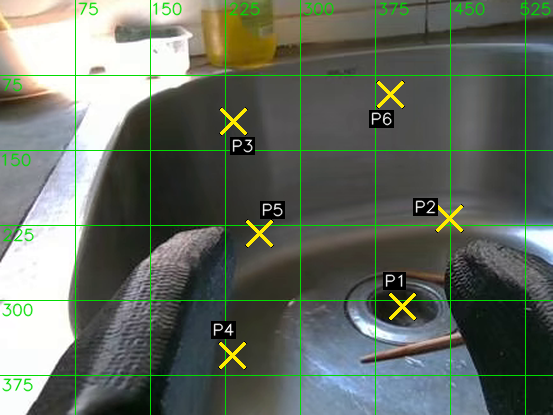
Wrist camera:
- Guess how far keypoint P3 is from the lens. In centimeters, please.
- Approx. 50.3 centimeters
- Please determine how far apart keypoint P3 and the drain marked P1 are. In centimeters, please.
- Approx. 23.8 centimeters
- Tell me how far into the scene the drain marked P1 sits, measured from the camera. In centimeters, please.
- Approx. 48.7 centimeters
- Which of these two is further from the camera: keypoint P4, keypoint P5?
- Keypoint P5
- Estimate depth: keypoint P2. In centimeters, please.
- Approx. 57.2 centimeters
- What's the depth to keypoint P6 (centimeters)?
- Approx. 53.6 centimeters
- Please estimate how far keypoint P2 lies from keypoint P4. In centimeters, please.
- Approx. 29.0 centimeters
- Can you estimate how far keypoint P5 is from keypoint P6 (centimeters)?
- Approx. 20.0 centimeters
